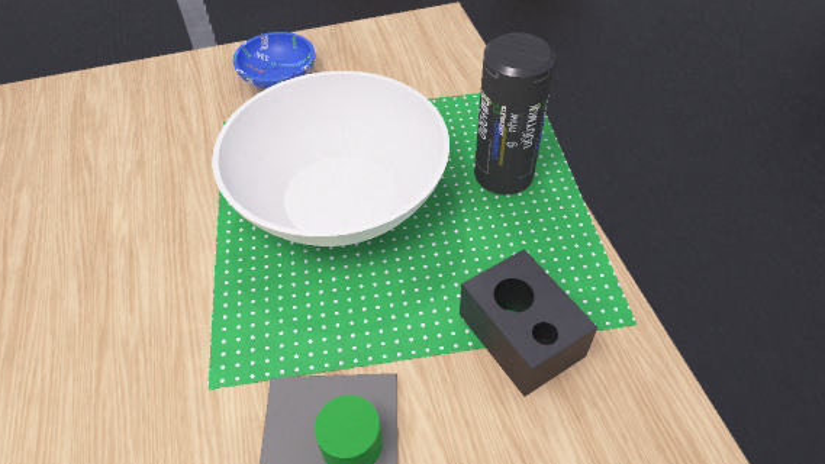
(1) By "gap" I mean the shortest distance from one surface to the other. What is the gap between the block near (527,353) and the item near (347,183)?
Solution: 2.6 inches.
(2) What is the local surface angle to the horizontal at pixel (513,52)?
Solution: 0°.
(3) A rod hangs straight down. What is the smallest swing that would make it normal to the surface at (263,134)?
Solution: 58°.
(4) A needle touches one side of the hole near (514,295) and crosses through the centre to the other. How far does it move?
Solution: 1.1 inches.
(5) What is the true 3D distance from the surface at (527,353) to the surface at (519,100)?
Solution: 7.2 inches.
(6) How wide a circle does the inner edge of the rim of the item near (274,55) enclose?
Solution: 3.0 inches.
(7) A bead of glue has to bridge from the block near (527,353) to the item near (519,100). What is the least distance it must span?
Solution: 3.4 inches.
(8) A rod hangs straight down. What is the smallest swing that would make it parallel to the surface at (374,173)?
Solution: 89°.
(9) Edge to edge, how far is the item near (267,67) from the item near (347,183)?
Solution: 2.6 inches.
